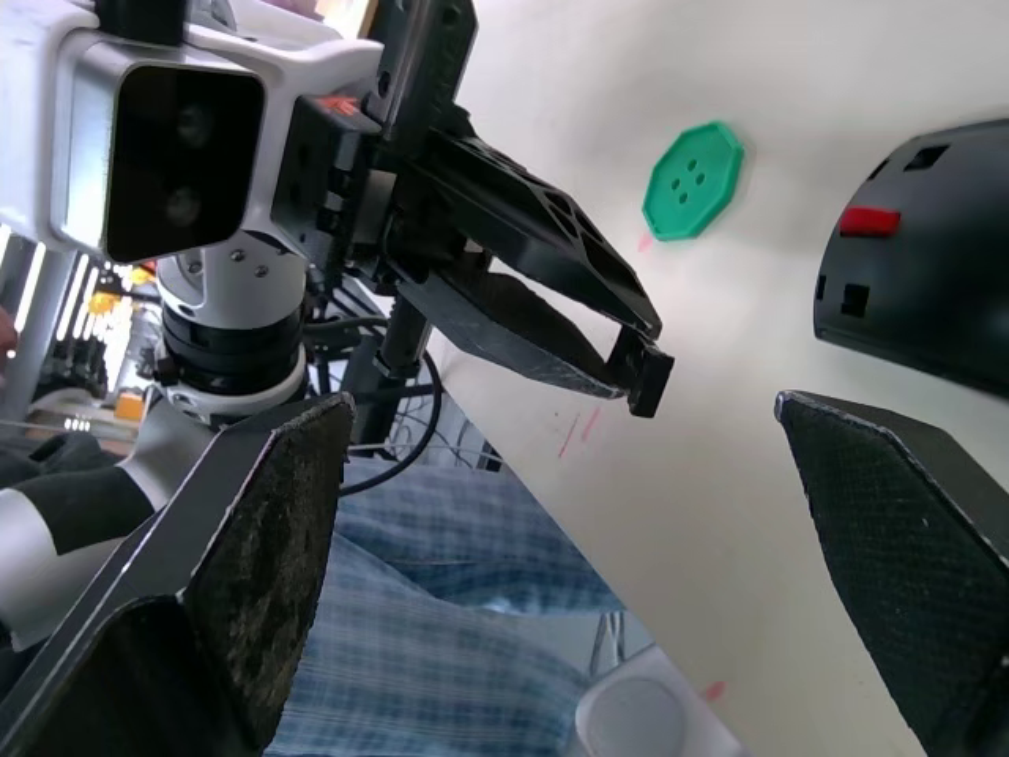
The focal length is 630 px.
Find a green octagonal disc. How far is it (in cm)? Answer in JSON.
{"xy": [691, 188], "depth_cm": 24.0}
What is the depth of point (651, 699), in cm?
37.4
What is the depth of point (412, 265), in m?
0.156
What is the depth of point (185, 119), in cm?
11.9
